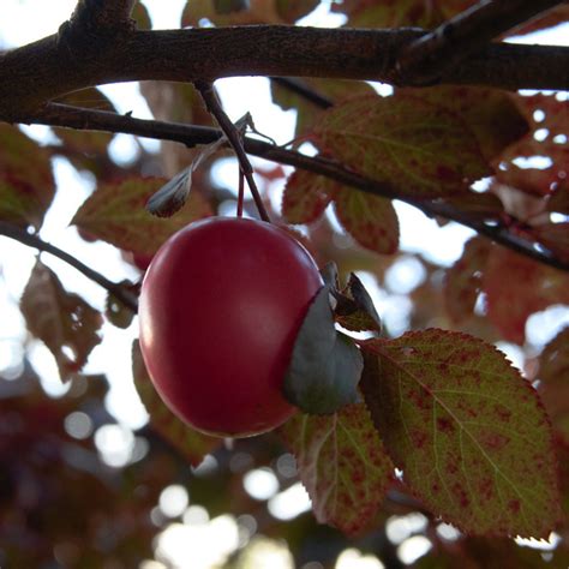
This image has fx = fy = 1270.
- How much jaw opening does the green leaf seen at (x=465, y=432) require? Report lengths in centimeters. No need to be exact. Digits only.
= 3
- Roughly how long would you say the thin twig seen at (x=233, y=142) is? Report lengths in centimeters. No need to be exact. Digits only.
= 3
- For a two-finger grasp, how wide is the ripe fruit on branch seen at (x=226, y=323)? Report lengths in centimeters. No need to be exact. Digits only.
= 4
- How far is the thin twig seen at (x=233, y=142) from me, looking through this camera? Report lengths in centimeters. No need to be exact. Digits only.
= 24
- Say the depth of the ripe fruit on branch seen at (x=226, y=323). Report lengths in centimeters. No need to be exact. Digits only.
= 23
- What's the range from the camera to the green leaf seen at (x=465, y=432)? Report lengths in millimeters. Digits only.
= 253
